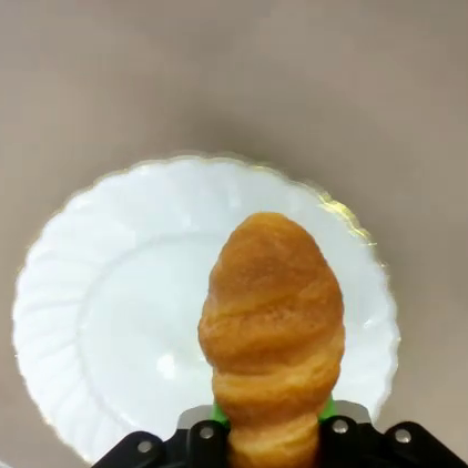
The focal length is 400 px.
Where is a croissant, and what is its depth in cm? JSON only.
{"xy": [271, 327], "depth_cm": 9.9}
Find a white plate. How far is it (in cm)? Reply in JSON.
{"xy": [113, 282], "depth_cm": 20.2}
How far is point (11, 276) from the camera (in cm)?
20.7
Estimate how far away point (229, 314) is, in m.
0.101
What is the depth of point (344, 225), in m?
0.189
